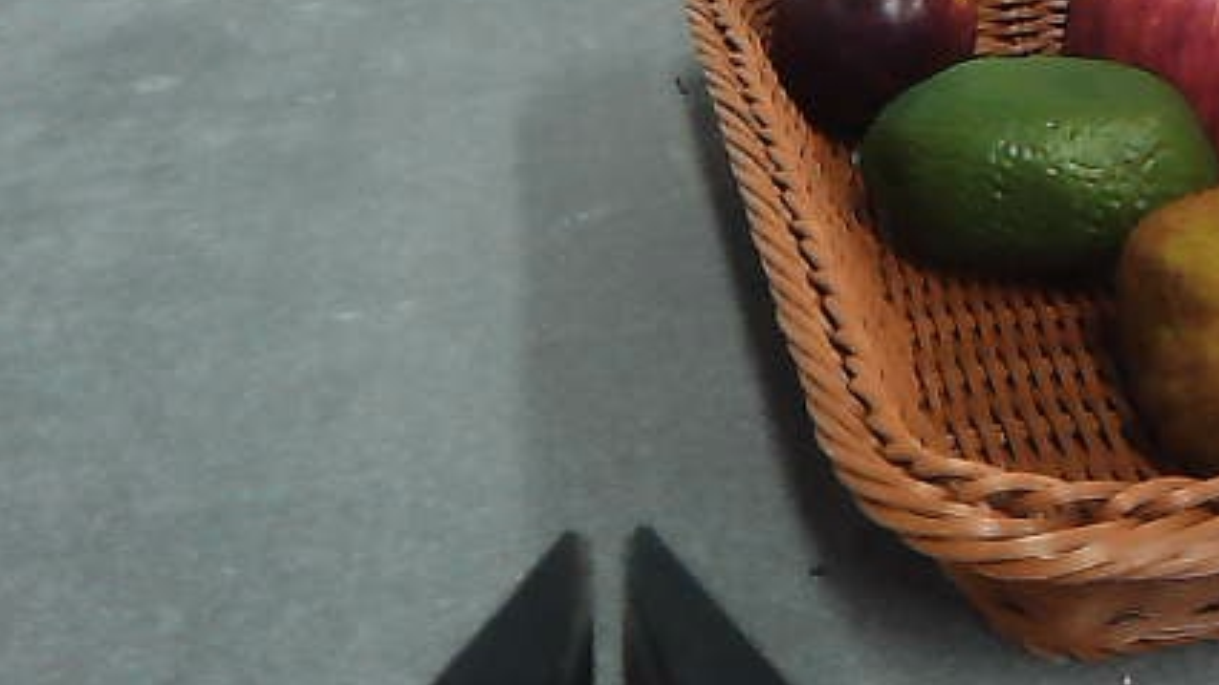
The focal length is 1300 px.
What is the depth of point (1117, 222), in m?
0.30
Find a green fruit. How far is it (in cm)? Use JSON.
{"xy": [1019, 161], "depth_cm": 30.6}
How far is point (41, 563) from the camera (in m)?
0.30
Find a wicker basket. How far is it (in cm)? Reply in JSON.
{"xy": [979, 434], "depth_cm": 28.9}
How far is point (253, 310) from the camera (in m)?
0.38
